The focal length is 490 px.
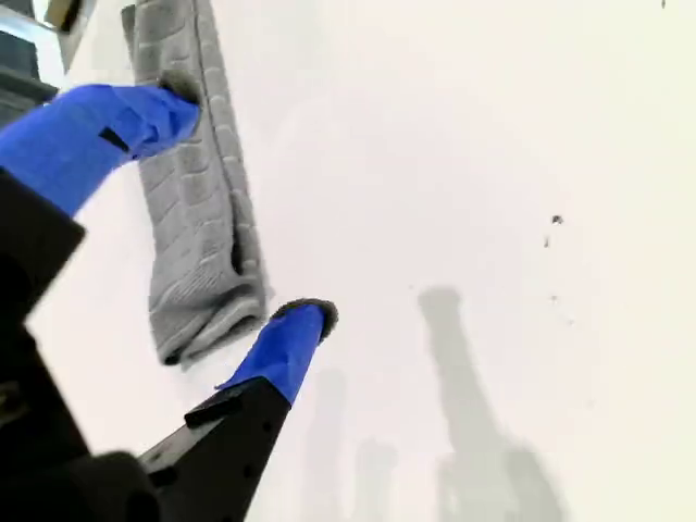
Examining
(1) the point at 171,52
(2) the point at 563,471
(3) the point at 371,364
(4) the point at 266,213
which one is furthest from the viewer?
(1) the point at 171,52

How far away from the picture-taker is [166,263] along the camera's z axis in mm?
404

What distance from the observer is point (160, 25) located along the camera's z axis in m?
0.459

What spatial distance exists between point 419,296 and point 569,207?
0.247 ft

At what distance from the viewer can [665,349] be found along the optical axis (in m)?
0.157

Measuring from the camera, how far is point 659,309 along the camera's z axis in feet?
0.525

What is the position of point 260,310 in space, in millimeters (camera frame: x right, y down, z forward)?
(-57, 31, 308)

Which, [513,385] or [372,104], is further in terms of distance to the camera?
[372,104]

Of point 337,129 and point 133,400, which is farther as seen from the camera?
point 133,400

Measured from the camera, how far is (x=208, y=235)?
365 millimetres

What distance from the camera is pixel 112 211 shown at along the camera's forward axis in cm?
51.3

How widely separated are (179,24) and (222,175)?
0.580 ft

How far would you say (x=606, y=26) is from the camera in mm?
189

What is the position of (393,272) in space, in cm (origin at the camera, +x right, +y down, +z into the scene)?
(2.0, 0.6, 24.1)

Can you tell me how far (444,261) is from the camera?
0.729ft

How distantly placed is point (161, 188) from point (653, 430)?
0.404 meters

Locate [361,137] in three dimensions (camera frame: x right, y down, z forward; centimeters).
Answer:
(0.5, -6.9, 27.4)

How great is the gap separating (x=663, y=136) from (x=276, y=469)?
0.780 ft

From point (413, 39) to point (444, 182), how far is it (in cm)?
8.5

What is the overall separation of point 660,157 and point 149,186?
0.409m

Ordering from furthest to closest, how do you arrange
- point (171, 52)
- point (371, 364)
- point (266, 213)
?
1. point (171, 52)
2. point (266, 213)
3. point (371, 364)

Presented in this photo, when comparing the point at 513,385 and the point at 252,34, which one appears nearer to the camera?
the point at 513,385

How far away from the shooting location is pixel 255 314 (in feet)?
1.018
